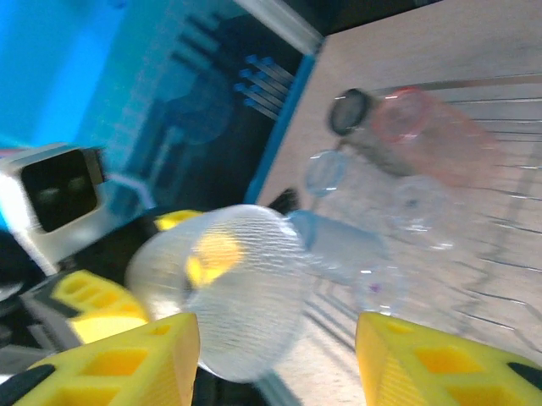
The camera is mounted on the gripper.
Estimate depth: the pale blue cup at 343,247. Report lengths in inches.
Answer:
Looks like 15.9 in.
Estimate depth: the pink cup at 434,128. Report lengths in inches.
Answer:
Looks like 12.5 in.
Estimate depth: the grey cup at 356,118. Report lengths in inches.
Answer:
Looks like 15.0 in.
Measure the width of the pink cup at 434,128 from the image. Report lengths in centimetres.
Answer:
It's about 7.5 cm across.
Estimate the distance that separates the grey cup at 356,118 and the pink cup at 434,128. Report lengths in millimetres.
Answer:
It's about 90 mm.
